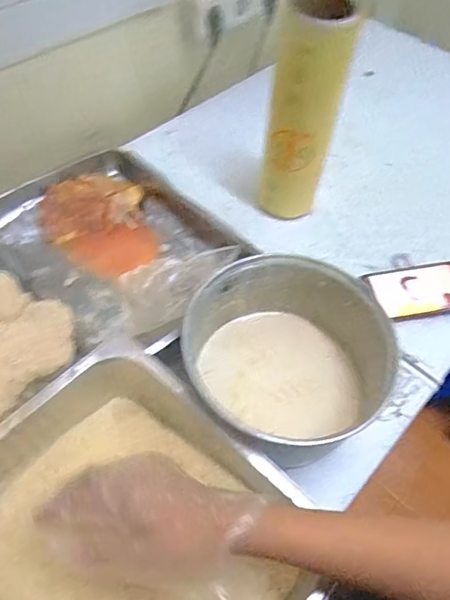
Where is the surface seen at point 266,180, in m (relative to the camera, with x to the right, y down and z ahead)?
(0.064, -0.184, 0.739)

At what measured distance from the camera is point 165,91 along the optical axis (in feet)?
3.230

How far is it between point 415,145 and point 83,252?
661 millimetres

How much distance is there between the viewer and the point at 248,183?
834 mm

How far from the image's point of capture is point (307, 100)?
2.068ft

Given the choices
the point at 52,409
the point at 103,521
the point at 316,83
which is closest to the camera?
the point at 103,521

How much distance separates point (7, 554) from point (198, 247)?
1.508 feet

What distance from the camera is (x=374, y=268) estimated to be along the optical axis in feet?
2.533

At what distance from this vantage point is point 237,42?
963mm

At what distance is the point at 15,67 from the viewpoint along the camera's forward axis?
31.17 inches

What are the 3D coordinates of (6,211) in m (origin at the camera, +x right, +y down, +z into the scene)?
(-0.338, -0.136, 0.743)

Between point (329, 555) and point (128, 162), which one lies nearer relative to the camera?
point (329, 555)

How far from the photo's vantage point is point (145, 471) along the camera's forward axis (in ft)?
1.320

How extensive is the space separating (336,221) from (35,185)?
50.0cm

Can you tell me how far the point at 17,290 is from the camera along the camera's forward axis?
0.587 meters

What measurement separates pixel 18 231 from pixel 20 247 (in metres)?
0.044

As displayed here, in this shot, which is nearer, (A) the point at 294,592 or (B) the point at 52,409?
(A) the point at 294,592

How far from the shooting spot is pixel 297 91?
62.0 cm

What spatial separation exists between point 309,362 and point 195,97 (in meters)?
0.668

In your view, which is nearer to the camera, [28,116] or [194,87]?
[28,116]

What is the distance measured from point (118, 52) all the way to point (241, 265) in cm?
57.6

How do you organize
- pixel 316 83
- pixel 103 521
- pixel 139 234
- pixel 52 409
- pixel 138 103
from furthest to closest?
1. pixel 138 103
2. pixel 139 234
3. pixel 316 83
4. pixel 52 409
5. pixel 103 521

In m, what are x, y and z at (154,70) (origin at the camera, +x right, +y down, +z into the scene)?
(-0.140, -0.453, 0.951)
